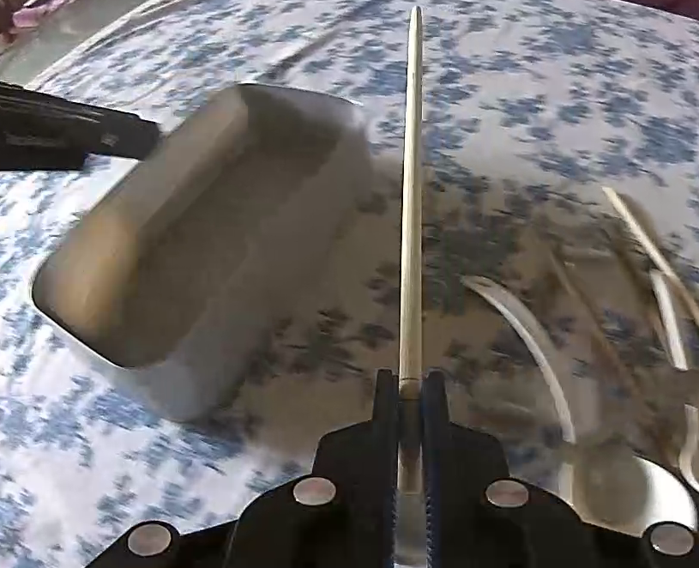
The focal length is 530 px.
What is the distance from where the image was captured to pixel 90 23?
691 mm

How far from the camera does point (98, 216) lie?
0.956 feet

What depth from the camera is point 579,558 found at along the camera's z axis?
2.43 inches

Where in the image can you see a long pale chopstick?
(410,194)

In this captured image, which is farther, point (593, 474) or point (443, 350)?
point (443, 350)

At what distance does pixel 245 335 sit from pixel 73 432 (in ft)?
0.389

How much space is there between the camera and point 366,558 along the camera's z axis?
0.239 feet

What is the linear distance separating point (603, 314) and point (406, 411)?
184 mm

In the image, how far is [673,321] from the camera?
0.240 m

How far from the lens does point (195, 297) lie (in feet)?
0.994

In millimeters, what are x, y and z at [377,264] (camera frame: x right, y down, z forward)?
(16, -11, 301)

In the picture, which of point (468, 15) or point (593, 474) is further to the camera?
point (468, 15)

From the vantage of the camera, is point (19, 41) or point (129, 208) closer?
point (129, 208)

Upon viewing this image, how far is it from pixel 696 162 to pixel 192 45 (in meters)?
0.523

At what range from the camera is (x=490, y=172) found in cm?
33.8

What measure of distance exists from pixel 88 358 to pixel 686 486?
0.937ft

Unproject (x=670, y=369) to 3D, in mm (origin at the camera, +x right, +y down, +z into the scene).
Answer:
(160, 45, 230)

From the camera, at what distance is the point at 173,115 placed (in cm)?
44.3
